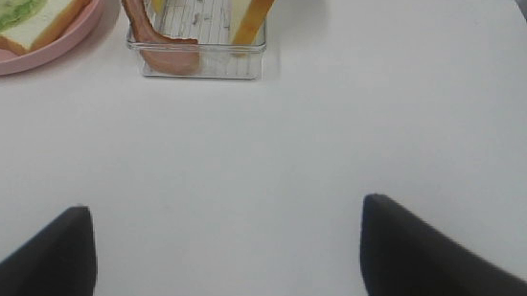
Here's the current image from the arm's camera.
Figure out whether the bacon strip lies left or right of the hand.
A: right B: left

B: left

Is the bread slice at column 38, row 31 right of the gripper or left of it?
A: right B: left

B: left

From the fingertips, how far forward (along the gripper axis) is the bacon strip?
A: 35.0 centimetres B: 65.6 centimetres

A: 35.0 centimetres

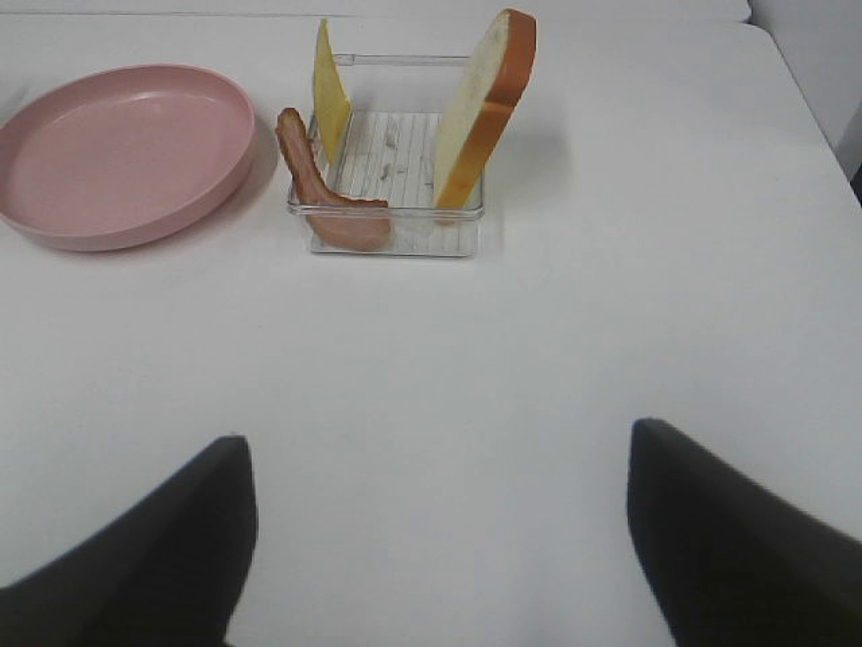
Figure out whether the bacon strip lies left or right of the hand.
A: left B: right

A: left

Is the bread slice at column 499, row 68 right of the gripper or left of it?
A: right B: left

A: right

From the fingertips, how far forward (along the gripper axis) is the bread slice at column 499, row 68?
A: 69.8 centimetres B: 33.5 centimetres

B: 33.5 centimetres

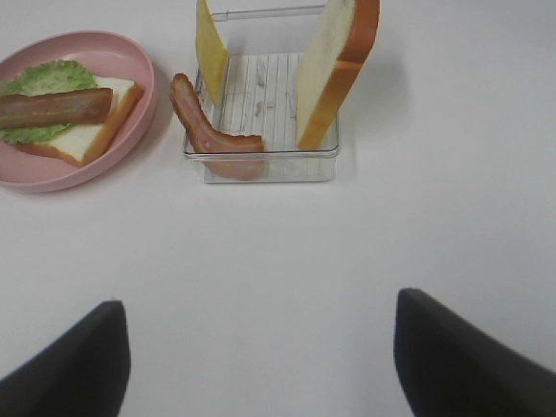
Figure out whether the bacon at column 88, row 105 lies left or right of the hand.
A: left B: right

A: left

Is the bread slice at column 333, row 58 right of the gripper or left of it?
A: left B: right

B: right

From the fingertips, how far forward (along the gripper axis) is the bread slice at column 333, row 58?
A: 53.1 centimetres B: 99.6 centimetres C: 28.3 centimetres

C: 28.3 centimetres

